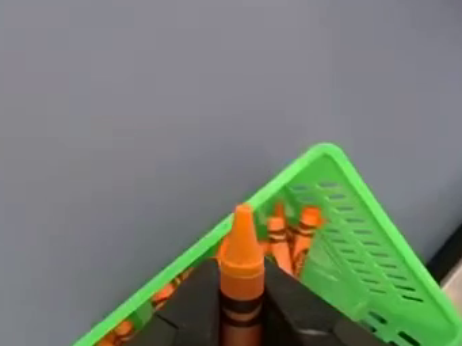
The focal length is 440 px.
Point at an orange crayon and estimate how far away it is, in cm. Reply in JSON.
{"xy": [312, 219], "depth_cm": 21.6}
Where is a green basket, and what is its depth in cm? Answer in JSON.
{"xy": [366, 274], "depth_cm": 22.6}
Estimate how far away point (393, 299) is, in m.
0.222
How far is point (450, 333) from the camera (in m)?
0.200
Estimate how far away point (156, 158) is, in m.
0.224
